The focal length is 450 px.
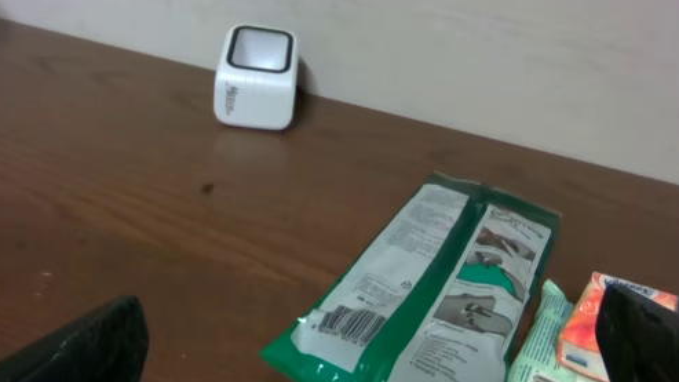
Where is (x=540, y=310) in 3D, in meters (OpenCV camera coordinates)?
(0.141, 0.084, 0.310)

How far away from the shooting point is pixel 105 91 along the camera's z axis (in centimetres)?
54.4

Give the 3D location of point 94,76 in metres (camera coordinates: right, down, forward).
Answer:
(-0.312, -0.146, 0.577)

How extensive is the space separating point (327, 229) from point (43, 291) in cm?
20.3

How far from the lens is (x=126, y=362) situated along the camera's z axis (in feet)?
0.305

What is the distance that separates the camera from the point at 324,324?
288 mm

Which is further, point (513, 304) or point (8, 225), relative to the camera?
point (8, 225)

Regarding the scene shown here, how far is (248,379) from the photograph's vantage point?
26.6 cm

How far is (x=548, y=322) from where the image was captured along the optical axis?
300 mm

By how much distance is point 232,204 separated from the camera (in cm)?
39.8

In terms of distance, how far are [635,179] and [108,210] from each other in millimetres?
605

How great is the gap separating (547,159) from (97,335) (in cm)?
58.8

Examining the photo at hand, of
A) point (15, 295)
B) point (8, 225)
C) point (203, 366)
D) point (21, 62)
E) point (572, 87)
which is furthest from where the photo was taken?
point (21, 62)

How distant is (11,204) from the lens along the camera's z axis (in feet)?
1.177

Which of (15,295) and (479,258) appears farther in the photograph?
(479,258)

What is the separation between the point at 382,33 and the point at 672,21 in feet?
1.095

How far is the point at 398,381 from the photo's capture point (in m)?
0.252

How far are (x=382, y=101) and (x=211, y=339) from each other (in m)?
0.415

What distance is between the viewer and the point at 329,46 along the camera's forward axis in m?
0.591

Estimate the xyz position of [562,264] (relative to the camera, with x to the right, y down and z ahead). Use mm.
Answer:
(201, 66, 394)

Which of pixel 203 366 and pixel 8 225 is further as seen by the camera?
pixel 8 225

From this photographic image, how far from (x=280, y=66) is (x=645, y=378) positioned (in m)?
0.481

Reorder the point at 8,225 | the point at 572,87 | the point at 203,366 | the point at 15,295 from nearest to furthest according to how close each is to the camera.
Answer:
the point at 203,366 < the point at 15,295 < the point at 8,225 < the point at 572,87
